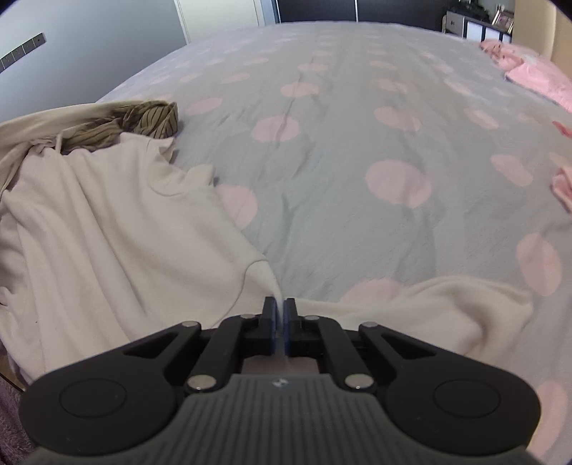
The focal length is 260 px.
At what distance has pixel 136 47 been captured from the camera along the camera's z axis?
1.568 metres

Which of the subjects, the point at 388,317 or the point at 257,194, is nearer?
the point at 388,317

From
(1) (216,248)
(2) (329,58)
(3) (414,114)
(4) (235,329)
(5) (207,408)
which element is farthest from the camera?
(2) (329,58)

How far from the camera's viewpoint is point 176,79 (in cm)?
63.3

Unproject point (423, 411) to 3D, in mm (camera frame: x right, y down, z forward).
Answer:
(31, 37, 43)

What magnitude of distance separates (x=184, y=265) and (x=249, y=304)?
0.181 feet

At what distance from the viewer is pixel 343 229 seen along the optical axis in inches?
8.94

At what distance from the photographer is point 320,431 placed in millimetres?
42

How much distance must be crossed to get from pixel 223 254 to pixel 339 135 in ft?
0.753

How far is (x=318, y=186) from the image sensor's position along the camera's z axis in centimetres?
26.3

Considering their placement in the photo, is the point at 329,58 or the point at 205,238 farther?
the point at 329,58

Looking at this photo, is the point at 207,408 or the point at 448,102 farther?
the point at 448,102

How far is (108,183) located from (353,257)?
0.771ft

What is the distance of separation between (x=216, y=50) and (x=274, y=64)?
46.6 cm

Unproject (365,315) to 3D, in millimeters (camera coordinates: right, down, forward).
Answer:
(51, 46, 155)

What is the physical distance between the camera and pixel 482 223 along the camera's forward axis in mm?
209

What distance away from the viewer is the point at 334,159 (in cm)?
28.6

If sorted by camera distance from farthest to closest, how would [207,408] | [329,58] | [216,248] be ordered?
1. [329,58]
2. [216,248]
3. [207,408]

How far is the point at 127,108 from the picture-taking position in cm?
35.0

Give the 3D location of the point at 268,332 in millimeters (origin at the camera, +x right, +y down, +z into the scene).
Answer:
(-5, 33, 93)

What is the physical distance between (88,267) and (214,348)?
0.568ft

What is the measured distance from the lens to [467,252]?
0.194 m

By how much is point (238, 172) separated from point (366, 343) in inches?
9.84
